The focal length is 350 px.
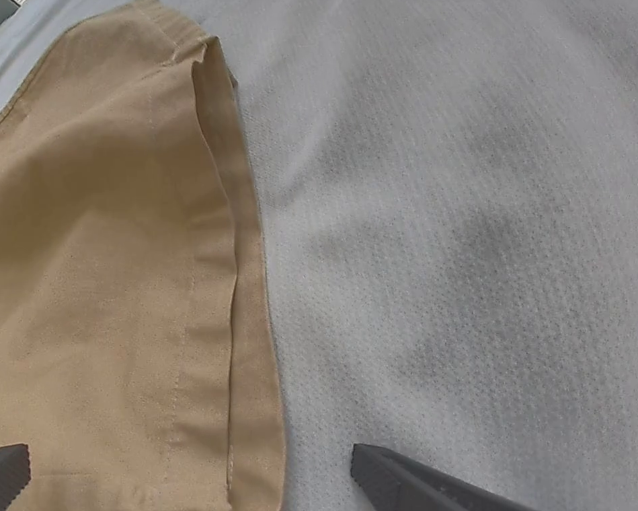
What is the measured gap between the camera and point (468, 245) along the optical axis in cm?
10.7

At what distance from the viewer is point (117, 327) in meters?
0.127

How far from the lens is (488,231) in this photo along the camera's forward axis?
0.107 meters

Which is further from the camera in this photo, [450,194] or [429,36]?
[429,36]

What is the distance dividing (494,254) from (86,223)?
0.167 meters

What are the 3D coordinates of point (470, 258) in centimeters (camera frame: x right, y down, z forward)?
(4.5, 0.0, 10.6)

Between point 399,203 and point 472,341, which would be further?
point 399,203

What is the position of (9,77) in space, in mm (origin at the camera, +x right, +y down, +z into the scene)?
(-473, -312, 380)

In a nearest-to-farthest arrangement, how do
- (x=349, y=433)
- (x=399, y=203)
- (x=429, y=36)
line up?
1. (x=349, y=433)
2. (x=399, y=203)
3. (x=429, y=36)

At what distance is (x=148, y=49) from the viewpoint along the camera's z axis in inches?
8.22

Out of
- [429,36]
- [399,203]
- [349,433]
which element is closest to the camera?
[349,433]

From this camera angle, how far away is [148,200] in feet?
0.442

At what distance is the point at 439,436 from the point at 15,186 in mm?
220

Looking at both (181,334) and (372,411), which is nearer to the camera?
(372,411)

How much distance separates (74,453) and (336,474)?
0.330ft

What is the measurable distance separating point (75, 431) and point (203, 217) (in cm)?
10.4

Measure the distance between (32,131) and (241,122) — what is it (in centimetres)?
25.2

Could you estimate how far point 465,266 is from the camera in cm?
10.6

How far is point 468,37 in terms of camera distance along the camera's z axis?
0.134 metres

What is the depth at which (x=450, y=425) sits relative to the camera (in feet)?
0.301

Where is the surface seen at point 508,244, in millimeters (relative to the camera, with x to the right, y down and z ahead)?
(57, -4, 104)

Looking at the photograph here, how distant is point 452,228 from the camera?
11.1 cm

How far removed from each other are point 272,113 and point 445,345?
0.386 ft
